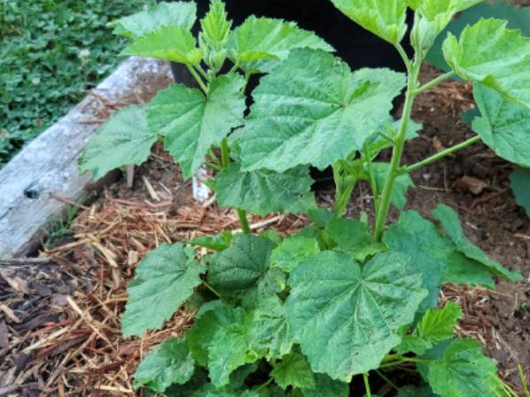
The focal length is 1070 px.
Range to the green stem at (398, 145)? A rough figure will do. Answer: It's roughly 100 centimeters from the lens.
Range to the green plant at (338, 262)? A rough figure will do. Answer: It's roughly 101 centimeters from the lens.
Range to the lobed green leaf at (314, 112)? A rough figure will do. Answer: It's roughly 96 centimeters from the lens.
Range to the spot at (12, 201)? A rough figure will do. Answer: It's roughly 145 centimeters from the lens.
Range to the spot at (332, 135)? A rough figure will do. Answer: It's roughly 93 centimeters from the lens.
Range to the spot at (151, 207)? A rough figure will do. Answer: It's roughly 148 centimeters from the lens.
